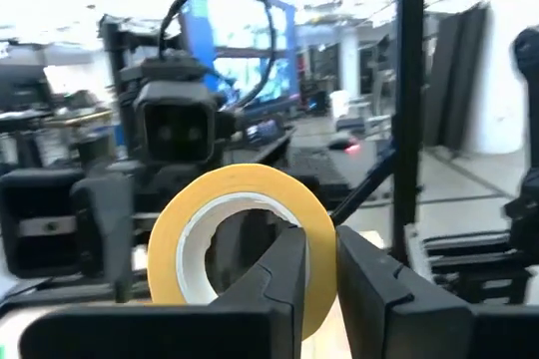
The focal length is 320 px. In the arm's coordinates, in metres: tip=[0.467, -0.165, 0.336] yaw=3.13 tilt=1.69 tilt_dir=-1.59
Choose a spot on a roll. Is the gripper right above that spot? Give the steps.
Roll: pixel (230, 199)
Where the gripper would land: (320, 238)
Gap right in the image ≈ -0.030 m
Gap up in the image ≈ 0.006 m
Image right, in the arm's axes = (cos(yaw), sin(yaw)) = (cos(3.13), sin(3.13)) = (-1.000, 0.012)
Image up, in the arm's axes = (-sin(yaw), cos(yaw)) = (-0.012, -1.000)
Move = gap right · image right + gap up · image up = -0.030 · (-1.000, 0.012) + 0.006 · (-0.012, -1.000) = (0.030, -0.006) m
New position = tip + move = (0.467, -0.165) + (0.030, -0.006) = (0.497, -0.171) m
Length of the move = √(0.030² + (-0.006)²) = 0.031 m
Lined up (within 0.02 m)? 0.031 ≥ 0.02, so no
